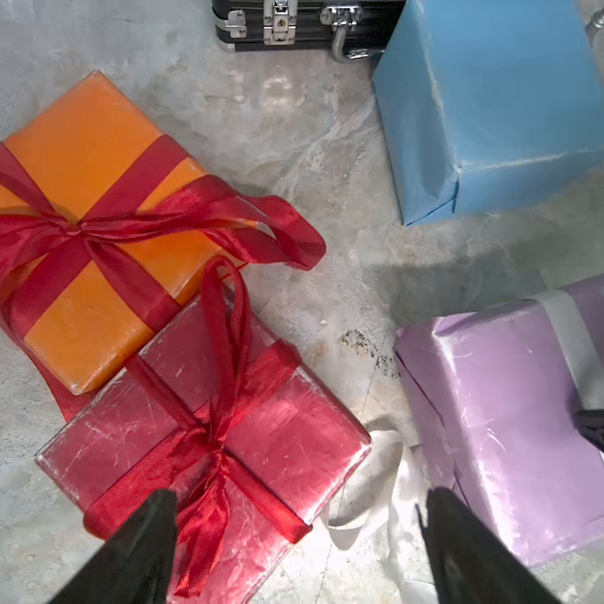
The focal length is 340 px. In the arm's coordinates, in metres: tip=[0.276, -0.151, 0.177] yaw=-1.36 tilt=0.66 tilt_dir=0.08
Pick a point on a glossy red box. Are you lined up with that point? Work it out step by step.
Glossy red box: at (282, 454)
Going straight down, the gripper lands at: (282, 438)
Offset right in the picture ≈ 0.000 m
Offset up in the picture ≈ -0.007 m
Picture right, in the arm's axes = (cos(yaw), sin(yaw)) = (cos(-1.36), sin(-1.36)) = (0.209, -0.978)
Picture up, in the arm's axes = (-sin(yaw), cos(yaw)) = (0.978, 0.209)
Move = offset right × picture right + offset up × picture up = 0.000 × (0.209, -0.978) + (-0.007) × (0.978, 0.209) = (-0.007, -0.001) m
New position = tip + move = (0.276, -0.151) + (-0.007, -0.001) = (0.269, -0.152) m
Distance to move = √((-0.007)² + (-0.001)²) = 0.007 m
Lined up (within 0.02 m)? 0.007 < 0.02, so yes
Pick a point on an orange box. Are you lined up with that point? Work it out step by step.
Orange box: at (96, 124)
Going straight down, the gripper lands at: (282, 438)
Offset right in the picture ≈ -0.114 m
Offset up in the picture ≈ 0.172 m
Picture right, in the arm's axes = (cos(yaw), sin(yaw)) = (cos(-1.36), sin(-1.36)) = (0.209, -0.978)
Picture up, in the arm's axes = (-sin(yaw), cos(yaw)) = (0.978, 0.209)
Move = offset right × picture right + offset up × picture up = -0.114 × (0.209, -0.978) + 0.172 × (0.978, 0.209) = (0.144, 0.147) m
New position = tip + move = (0.276, -0.151) + (0.144, 0.147) = (0.420, -0.004) m
Distance to move = √(0.144² + 0.147²) = 0.206 m
Lined up (within 0.02 m)? 0.206 ≥ 0.02, so no
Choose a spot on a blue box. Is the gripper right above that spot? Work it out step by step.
Blue box: at (494, 104)
Going straight down, the gripper lands at: (282, 438)
Offset right in the picture ≈ 0.141 m
Offset up in the picture ≈ 0.202 m
Picture right, in the arm's axes = (cos(yaw), sin(yaw)) = (cos(-1.36), sin(-1.36)) = (0.209, -0.978)
Picture up, in the arm's axes = (-sin(yaw), cos(yaw)) = (0.978, 0.209)
Move = offset right × picture right + offset up × picture up = 0.141 × (0.209, -0.978) + 0.202 × (0.978, 0.209) = (0.227, -0.096) m
New position = tip + move = (0.276, -0.151) + (0.227, -0.096) = (0.503, -0.247) m
Distance to move = √(0.227² + (-0.096)²) = 0.246 m
Lined up (within 0.02 m)? 0.246 ≥ 0.02, so no
